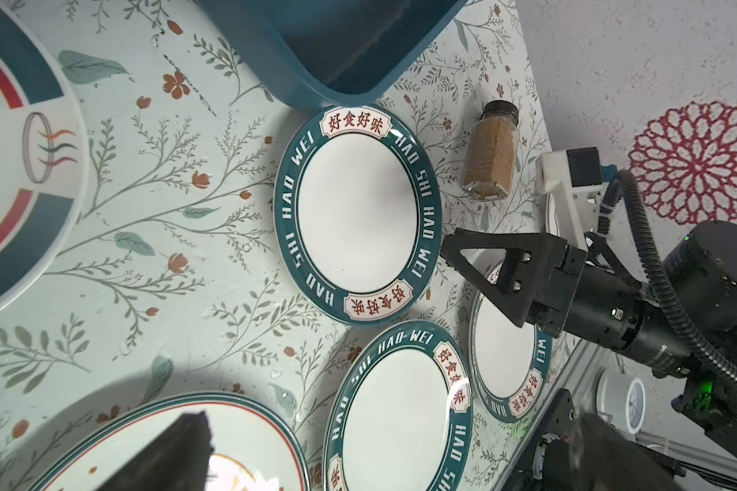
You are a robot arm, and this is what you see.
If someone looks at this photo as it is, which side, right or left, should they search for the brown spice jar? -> right
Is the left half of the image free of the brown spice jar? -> yes
